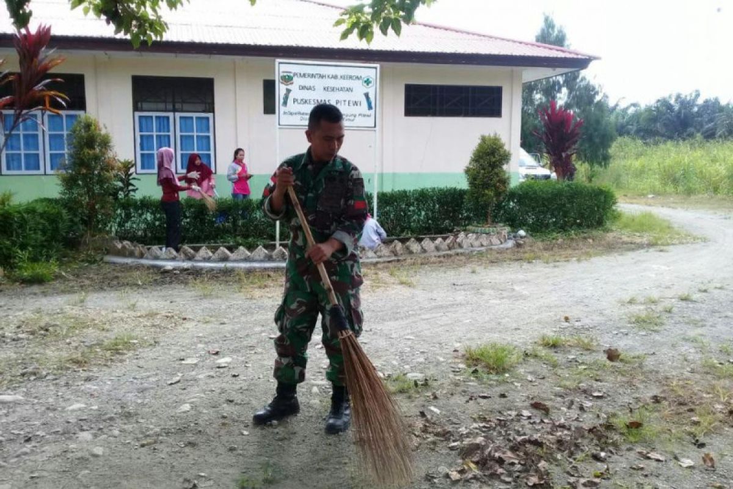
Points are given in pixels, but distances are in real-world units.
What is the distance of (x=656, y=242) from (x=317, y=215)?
31.9ft

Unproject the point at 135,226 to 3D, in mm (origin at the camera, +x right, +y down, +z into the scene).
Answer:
(-3631, -284, 10312)

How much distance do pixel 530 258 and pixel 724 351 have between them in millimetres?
4667

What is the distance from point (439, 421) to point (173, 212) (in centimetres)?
661

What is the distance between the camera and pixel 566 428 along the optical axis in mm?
3822

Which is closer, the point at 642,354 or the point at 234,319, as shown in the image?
the point at 642,354

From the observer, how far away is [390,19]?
4539 millimetres

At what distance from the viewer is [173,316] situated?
21.1 feet

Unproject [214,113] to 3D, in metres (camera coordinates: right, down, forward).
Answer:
(-2.90, -2.50, 12.50)

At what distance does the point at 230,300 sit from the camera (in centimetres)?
721

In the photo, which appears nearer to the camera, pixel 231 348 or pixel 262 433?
pixel 262 433

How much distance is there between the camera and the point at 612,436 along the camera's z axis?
3.76 meters

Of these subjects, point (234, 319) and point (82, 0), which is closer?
point (82, 0)

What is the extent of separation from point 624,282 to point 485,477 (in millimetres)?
5564

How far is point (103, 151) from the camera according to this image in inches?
381

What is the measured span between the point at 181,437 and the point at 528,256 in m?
7.27

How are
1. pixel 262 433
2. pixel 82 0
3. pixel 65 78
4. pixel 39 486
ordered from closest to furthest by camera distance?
pixel 39 486
pixel 262 433
pixel 82 0
pixel 65 78

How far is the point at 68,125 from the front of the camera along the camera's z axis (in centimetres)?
1203

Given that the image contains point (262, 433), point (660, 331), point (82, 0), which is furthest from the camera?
point (660, 331)

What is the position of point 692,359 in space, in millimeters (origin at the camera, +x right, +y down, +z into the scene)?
(2547, 895, 5117)

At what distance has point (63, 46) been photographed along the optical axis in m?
10.9

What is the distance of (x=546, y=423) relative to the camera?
3.88 metres

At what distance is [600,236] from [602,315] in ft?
19.8
